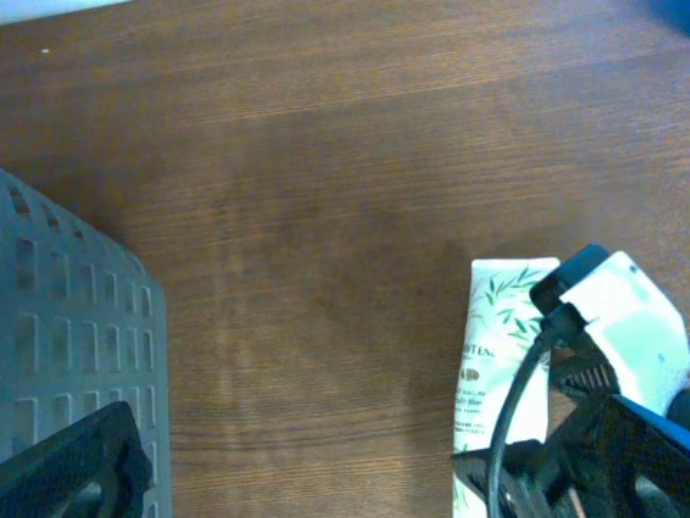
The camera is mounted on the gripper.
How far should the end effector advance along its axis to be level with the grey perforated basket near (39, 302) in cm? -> Around 11.5 cm forward.
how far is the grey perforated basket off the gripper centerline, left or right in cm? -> I'd say 15.5 cm left.
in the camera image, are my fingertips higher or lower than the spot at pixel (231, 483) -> In the camera image, the fingertips appear higher than the spot at pixel (231, 483).
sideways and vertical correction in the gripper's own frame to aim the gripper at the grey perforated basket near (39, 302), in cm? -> Shift 15.5 cm left and 4.1 cm down.
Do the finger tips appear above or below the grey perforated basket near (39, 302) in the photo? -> In the photo, the finger tips are below the grey perforated basket near (39, 302).
